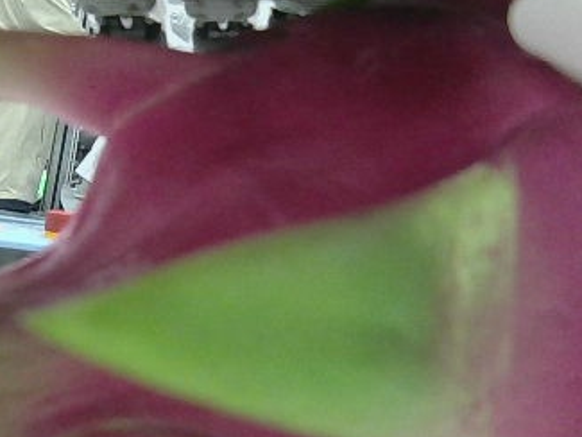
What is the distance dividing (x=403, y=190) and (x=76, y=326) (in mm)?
37

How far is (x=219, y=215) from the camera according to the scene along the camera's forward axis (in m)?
0.089

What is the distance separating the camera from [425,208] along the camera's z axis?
8.8 centimetres

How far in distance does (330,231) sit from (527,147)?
2.3 centimetres

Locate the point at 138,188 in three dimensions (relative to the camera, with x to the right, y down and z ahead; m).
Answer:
(-0.017, -0.003, 0.093)

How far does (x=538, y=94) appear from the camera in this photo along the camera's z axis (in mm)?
93

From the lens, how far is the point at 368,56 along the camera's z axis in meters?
0.098

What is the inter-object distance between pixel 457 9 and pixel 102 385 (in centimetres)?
6.0

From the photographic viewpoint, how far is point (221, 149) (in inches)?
3.67

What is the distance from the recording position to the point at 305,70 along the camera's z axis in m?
0.098

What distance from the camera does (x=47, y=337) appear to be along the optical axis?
3.37 inches

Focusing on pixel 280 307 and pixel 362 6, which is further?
pixel 362 6

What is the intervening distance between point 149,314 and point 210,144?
0.021 metres

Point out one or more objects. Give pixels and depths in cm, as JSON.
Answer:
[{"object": "fruit", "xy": [357, 364], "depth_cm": 8.4}]

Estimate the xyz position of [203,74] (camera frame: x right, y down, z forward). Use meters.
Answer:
(-0.011, -0.017, 0.099)

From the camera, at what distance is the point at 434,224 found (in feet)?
0.288
